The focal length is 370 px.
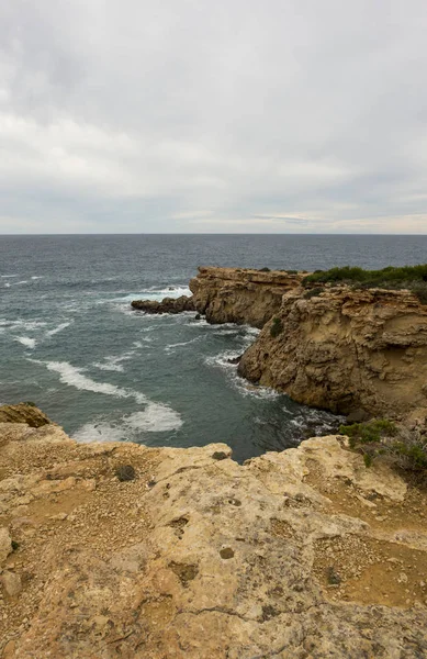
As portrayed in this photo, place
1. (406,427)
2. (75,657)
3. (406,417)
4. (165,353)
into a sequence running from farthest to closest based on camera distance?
(165,353), (406,417), (406,427), (75,657)

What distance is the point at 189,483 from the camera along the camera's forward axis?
11.0 meters

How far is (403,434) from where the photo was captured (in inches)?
511

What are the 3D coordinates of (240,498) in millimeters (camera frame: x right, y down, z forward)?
(775, 4758, 10422)

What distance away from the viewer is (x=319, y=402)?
27.3 m

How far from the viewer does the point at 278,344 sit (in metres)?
30.7

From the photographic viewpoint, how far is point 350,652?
6.78 m

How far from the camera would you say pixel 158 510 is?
1013cm

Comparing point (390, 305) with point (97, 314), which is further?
point (97, 314)

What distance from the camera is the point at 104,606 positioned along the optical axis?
7.52 m

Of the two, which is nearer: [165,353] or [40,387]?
[40,387]

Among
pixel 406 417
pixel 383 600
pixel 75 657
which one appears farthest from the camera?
pixel 406 417

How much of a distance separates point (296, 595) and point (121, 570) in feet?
12.8

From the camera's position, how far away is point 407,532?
962 centimetres

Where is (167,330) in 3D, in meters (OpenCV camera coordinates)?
(-5.91, 0.07, 47.34)

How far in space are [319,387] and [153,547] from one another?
2071 centimetres

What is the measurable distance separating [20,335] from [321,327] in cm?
3517

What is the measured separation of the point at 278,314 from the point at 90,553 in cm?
2608

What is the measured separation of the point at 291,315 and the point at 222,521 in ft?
72.3

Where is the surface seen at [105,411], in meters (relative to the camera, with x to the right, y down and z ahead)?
(-7.67, 5.83, 26.31)

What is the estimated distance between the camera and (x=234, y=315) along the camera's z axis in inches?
1964

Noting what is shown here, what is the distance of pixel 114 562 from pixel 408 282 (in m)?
26.2

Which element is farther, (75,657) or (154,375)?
(154,375)
